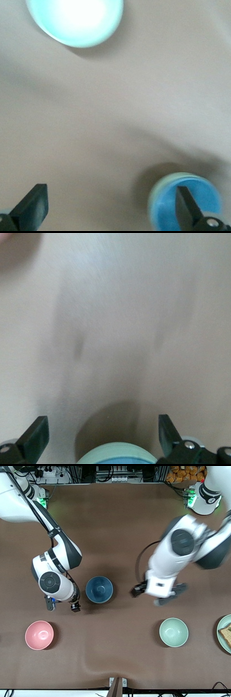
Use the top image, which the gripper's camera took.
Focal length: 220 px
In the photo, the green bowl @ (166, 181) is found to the right of the gripper.
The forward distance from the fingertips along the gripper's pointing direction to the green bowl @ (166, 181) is 255 millimetres.
